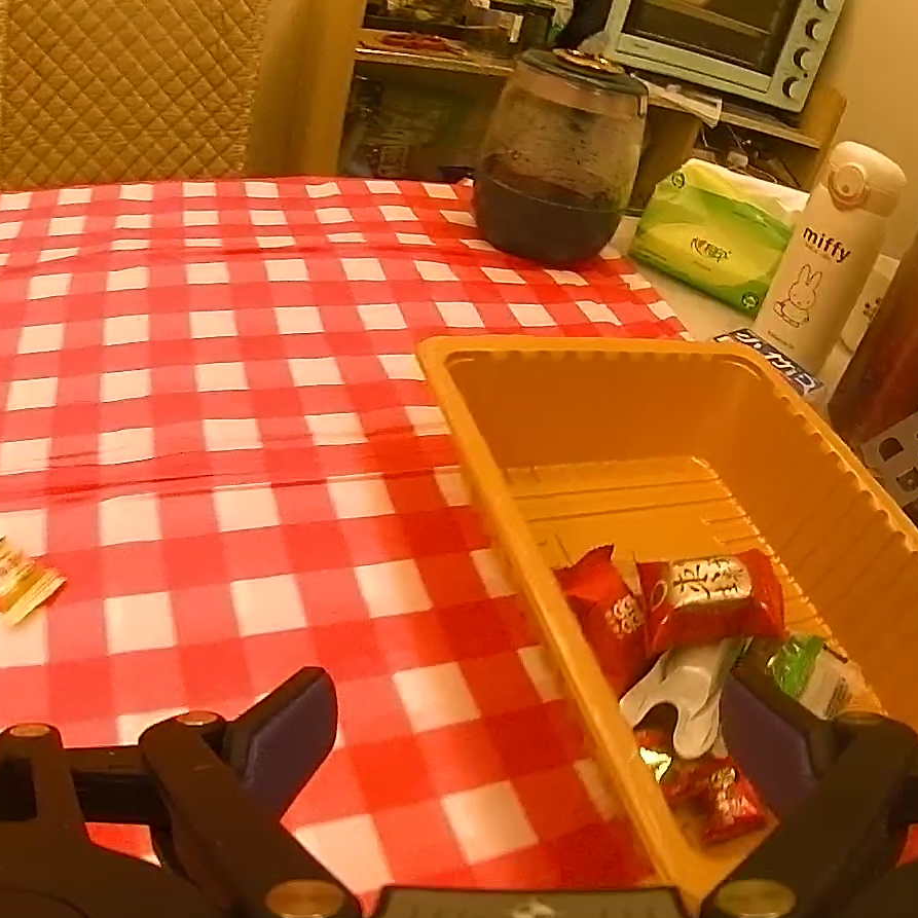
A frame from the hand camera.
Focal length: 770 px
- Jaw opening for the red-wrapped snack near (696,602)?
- 3.4cm
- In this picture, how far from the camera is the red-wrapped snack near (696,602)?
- 29.2cm
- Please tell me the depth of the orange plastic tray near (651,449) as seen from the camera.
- 43.8cm
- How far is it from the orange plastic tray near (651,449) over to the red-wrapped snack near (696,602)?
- 16.1cm
